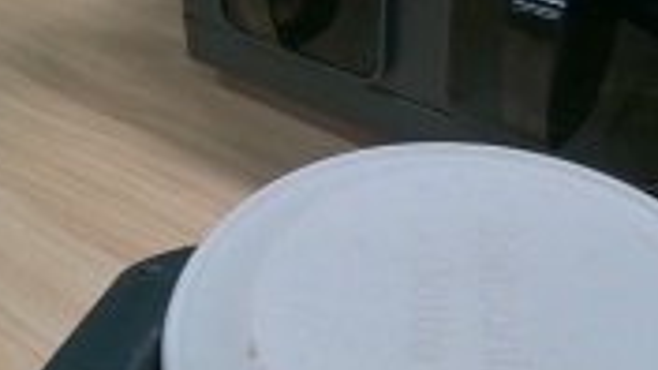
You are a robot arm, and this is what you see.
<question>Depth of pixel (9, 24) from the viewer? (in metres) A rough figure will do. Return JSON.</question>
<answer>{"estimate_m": 0.44}</answer>
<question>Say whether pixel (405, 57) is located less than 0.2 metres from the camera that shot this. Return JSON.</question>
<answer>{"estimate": false}</answer>
